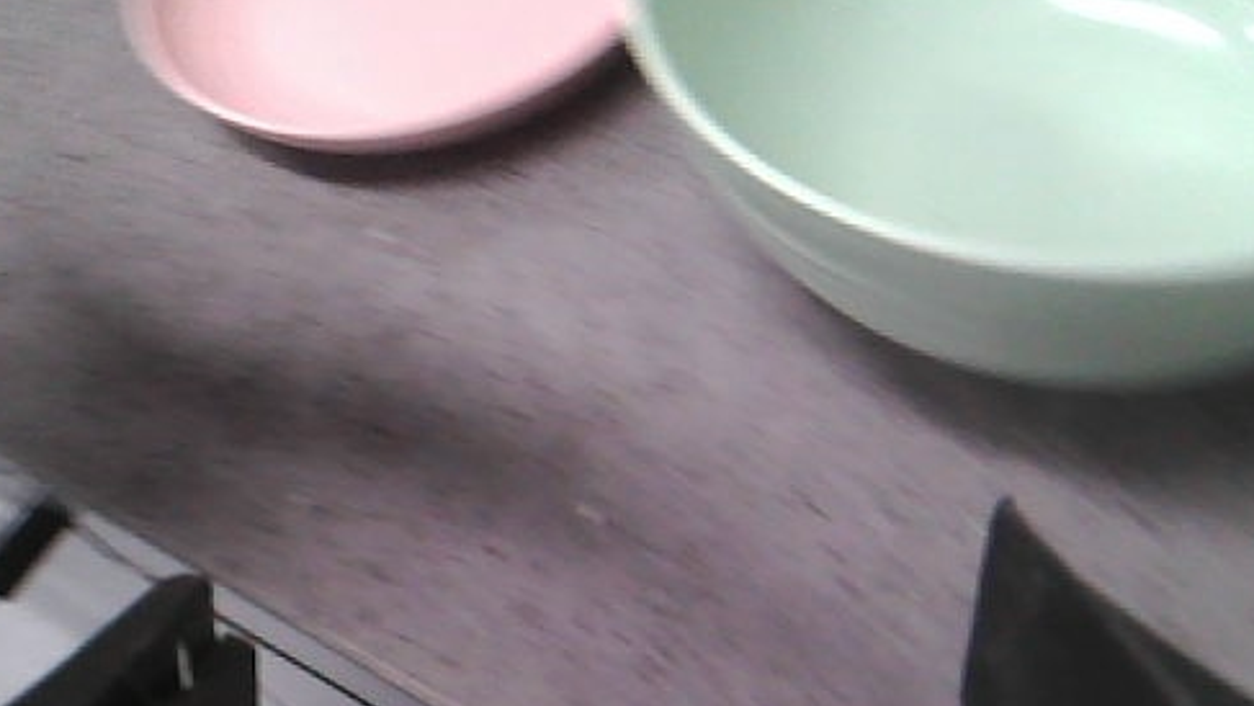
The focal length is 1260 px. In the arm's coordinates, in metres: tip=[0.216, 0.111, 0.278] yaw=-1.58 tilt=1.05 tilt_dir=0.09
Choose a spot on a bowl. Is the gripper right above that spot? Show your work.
Bowl: at (1023, 11)
Spot straight below the gripper: below the picture
Offset right in the picture ~ 0.099 m
Offset up in the picture ~ 0.243 m
Picture right, in the arm's axes = (cos(yaw), sin(yaw)) = (cos(-1.58), sin(-1.58)) = (-0.009, -1.000)
Picture up, in the arm's axes = (-sin(yaw), cos(yaw)) = (1.000, -0.009)
Move = offset right * picture right + offset up * picture up = 0.099 * (-0.009, -1.000) + 0.243 * (1.000, -0.009) = (0.242, -0.101) m
Goal = tip + move = (0.216, 0.111) + (0.242, -0.101) = (0.458, 0.010) m
Length of the move = sqrt(0.242**2 + (-0.101)**2) = 0.262 m
Lined up (within 0.02 m)? 0.262 >= 0.02, so no
